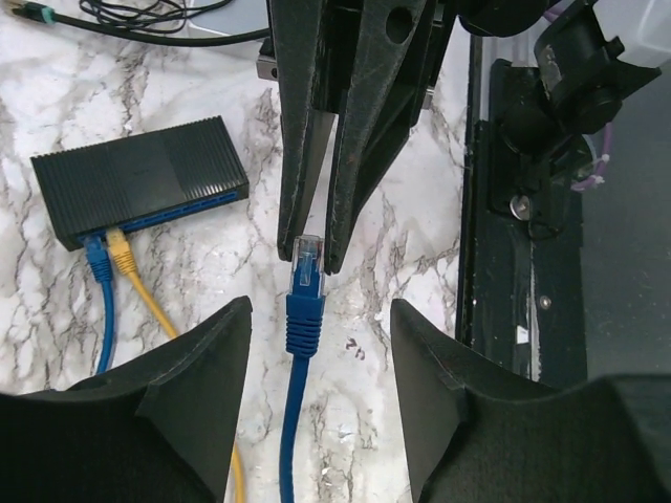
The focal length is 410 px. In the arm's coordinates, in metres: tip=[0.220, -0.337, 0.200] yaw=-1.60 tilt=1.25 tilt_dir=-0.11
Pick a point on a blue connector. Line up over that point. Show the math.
Blue connector: pixel (306, 292)
Where the gripper would land: (320, 308)
Error right in the picture ≈ -0.006 m
Error up in the picture ≈ 0.004 m
Picture right, in the arm's axes = (cos(yaw), sin(yaw)) = (cos(-1.60), sin(-1.60)) = (-0.029, -1.000)
Picture up, in the arm's axes = (-sin(yaw), cos(yaw)) = (1.000, -0.029)
Move = error right · picture right + error up · picture up = -0.006 · (-0.029, -1.000) + 0.004 · (1.000, -0.029) = (0.004, 0.006) m
Target = tip + move = (0.220, -0.337) + (0.004, 0.006) = (0.224, -0.331) m
Length of the move = √(0.004² + 0.006²) = 0.007 m
Lined up to begin with (within 0.02 m)? 0.007 < 0.02, so yes
